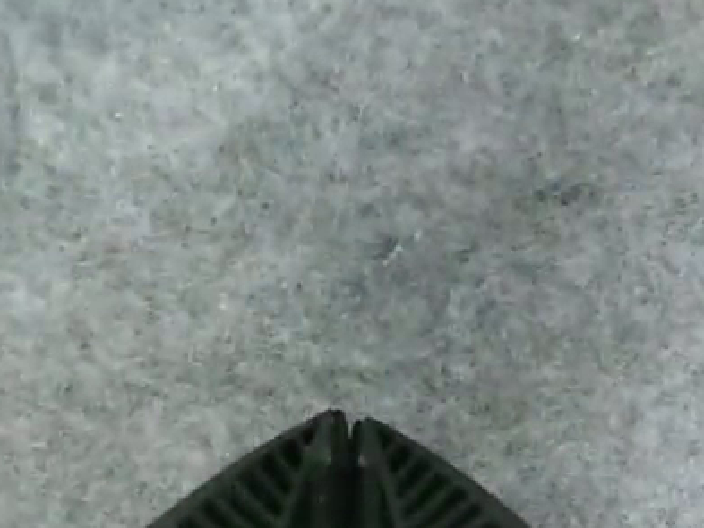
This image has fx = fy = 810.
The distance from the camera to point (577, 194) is 0.164 m.
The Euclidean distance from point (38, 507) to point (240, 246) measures 0.062 m.
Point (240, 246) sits 0.158 m from the camera.
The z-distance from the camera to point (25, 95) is 0.156 m.
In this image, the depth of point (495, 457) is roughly 0.161 m.
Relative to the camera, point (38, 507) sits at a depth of 0.154 m.
